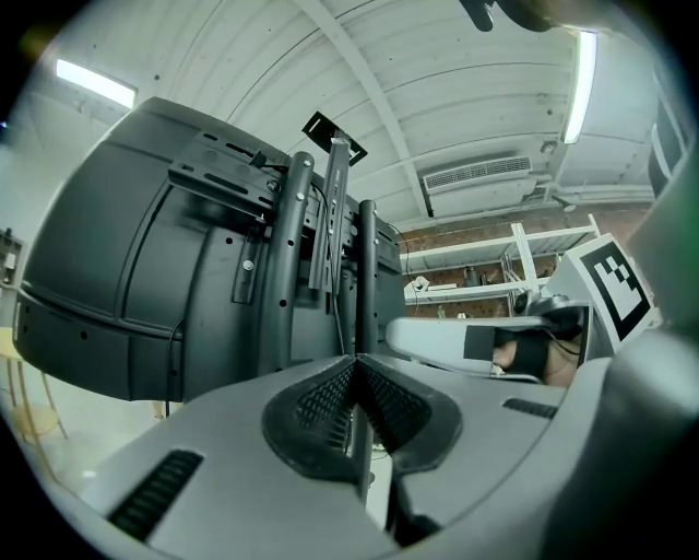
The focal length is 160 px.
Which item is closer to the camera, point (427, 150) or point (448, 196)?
point (427, 150)

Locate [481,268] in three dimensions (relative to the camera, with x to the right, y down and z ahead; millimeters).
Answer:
(1616, -102, 1752)

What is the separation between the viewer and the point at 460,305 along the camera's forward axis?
1816 mm

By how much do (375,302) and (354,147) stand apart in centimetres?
59.6

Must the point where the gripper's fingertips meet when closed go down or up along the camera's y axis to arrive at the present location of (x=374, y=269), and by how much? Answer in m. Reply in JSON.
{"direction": "up", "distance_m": 0.070}

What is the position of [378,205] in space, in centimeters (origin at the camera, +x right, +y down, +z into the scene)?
(41.0, -108.0, 236.0)

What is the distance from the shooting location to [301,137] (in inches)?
52.36

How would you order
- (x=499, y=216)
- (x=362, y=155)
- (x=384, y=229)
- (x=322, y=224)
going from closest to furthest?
(x=322, y=224) < (x=362, y=155) < (x=384, y=229) < (x=499, y=216)

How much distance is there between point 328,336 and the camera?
0.357 metres

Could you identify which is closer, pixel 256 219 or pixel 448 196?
pixel 256 219

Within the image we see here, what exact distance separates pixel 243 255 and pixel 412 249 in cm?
235.4

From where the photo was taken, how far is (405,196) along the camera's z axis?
84.02 inches

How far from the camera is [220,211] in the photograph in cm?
23.7

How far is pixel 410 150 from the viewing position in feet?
4.746

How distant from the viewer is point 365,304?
1.190 ft

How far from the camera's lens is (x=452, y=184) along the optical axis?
1510 mm

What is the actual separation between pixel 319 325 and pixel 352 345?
0.336ft

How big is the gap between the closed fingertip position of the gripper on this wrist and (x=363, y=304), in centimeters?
25.5

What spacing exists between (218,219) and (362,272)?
317 mm

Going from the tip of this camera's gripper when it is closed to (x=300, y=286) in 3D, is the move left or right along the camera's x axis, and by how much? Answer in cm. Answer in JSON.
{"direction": "left", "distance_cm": 11.4}

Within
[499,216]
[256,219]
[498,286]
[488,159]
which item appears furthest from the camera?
[499,216]

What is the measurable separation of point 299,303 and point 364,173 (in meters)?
1.964

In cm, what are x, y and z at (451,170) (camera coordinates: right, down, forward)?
(105.2, -111.9, 140.2)

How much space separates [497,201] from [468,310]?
1416 millimetres

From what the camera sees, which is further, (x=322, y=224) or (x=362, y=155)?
(x=362, y=155)

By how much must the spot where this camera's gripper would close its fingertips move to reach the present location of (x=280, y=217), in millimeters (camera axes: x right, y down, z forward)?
(-122, -150, 136)

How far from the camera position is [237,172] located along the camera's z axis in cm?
23.2
